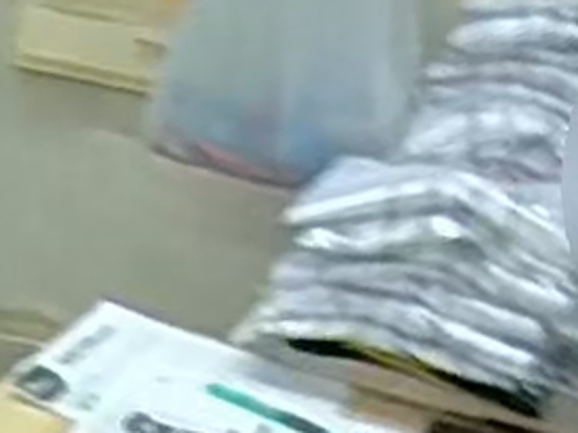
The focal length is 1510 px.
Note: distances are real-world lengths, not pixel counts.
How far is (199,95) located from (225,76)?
36mm

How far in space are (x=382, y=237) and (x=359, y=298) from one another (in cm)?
6.3

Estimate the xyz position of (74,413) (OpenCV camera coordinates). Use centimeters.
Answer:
(-18.9, 17.2, 134.5)

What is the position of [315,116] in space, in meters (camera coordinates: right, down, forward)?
(0.028, -0.107, 1.612)

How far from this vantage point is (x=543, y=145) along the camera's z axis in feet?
5.038

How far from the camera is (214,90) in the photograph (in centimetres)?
161.6

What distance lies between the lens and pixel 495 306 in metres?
1.393

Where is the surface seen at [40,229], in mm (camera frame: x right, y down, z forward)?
(-379, 19, 2317)

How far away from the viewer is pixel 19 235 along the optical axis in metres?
2.329

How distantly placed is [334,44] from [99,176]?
2.503 feet

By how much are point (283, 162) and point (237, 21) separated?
158 mm

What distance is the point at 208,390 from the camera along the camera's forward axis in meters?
1.417

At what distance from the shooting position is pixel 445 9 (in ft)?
6.498

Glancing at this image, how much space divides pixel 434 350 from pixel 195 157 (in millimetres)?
374

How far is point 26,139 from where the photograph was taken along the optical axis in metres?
2.295

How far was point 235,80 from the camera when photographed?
1605 millimetres

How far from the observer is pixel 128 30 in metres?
2.140
